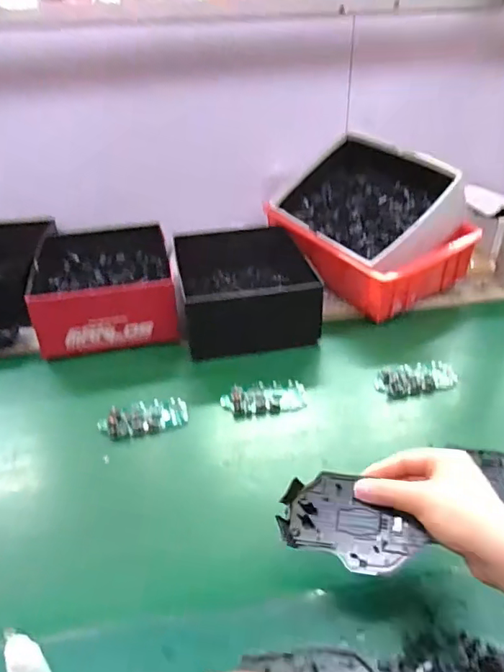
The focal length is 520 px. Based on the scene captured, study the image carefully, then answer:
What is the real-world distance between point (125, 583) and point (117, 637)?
4.7cm

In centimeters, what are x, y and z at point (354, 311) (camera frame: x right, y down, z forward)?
(15.4, -3.6, 78.1)

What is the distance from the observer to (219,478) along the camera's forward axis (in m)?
0.544

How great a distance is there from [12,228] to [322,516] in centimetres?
70.7

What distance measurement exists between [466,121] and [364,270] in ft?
1.241

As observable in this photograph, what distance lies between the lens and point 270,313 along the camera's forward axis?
69.2cm

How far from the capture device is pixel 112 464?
0.548 metres

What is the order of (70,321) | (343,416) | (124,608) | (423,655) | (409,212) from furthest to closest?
1. (409,212)
2. (70,321)
3. (343,416)
4. (124,608)
5. (423,655)

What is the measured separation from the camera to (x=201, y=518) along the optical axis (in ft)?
1.680

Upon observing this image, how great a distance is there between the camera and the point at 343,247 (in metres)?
0.754

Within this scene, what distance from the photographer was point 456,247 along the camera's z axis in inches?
29.94

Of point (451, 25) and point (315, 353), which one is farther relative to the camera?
point (451, 25)

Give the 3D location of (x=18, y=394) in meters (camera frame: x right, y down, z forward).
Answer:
(-0.291, 0.073, 0.648)

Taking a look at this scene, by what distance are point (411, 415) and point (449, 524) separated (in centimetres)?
25.1

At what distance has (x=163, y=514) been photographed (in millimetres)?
511

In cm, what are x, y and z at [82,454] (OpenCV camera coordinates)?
(-18.2, 12.7, 55.8)

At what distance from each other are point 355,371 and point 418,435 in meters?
0.162

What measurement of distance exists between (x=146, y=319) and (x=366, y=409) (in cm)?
31.3

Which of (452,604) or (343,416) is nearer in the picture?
(452,604)

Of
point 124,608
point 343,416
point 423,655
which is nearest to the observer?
point 423,655

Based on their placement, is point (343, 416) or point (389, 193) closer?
point (343, 416)

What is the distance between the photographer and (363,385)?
66.9cm

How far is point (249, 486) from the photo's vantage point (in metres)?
0.534
